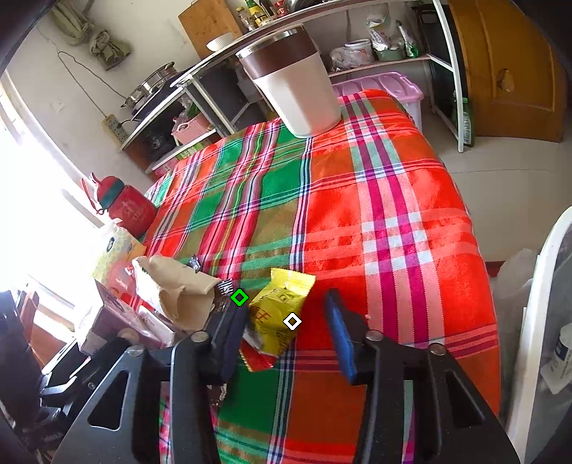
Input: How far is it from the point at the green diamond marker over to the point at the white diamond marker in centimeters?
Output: 3.0
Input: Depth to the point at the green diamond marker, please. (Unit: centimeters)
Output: 10.8
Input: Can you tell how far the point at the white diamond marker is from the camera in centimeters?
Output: 10.7
